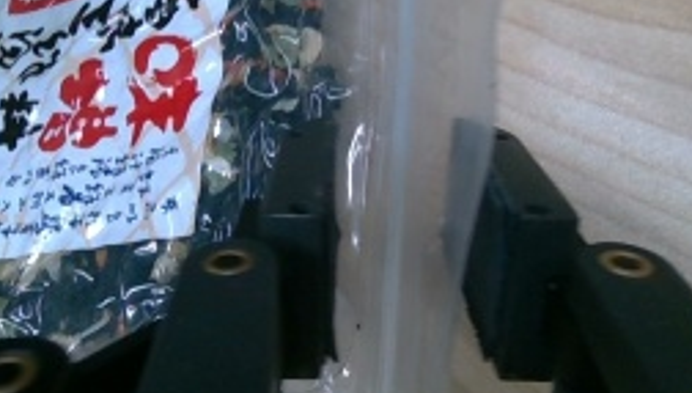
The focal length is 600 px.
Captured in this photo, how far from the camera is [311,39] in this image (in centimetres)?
13.5

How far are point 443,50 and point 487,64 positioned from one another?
0.011 metres

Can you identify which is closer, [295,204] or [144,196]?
[295,204]

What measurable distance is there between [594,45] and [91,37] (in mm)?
129

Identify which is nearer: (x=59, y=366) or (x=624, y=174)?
(x=59, y=366)

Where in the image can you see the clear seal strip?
(421,67)

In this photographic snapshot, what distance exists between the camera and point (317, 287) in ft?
0.256

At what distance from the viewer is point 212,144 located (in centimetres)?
12.2

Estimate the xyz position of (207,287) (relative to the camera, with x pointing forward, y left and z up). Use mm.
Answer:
(68, 16, -10)

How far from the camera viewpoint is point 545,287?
77mm

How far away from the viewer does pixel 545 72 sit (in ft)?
0.435

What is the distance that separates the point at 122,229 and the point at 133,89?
0.044 metres

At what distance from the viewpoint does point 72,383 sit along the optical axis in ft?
0.193

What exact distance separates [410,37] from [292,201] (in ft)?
0.232

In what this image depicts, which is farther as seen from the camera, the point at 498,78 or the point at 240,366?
the point at 498,78

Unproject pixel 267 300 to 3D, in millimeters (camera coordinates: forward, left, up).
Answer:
(66, 8, -11)

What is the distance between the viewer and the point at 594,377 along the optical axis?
70 mm

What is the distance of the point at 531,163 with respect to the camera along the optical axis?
0.088 meters
